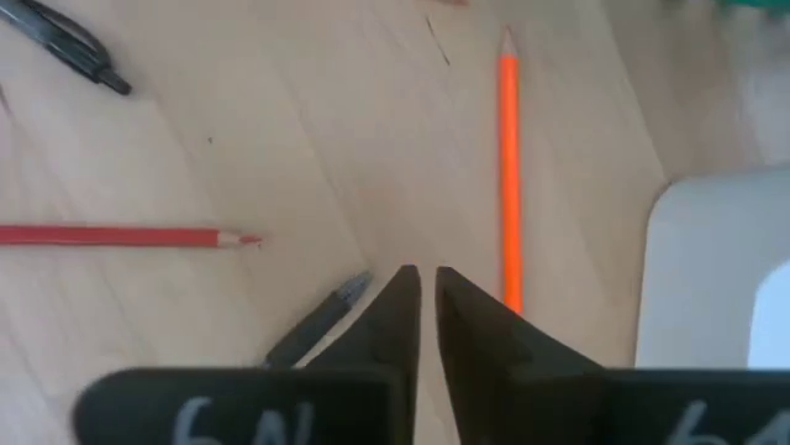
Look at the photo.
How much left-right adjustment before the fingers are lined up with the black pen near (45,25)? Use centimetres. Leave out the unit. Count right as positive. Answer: -14.1
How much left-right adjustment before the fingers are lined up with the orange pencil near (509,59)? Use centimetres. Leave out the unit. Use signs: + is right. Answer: 3.8
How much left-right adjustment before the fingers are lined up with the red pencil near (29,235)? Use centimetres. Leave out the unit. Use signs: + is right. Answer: -15.4
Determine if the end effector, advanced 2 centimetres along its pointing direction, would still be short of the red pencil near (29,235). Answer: Yes
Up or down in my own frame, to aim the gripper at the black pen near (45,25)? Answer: up
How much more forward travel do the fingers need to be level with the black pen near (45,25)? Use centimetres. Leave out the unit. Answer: 6.8
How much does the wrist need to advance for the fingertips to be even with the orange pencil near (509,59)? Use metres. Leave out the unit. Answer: 0.086
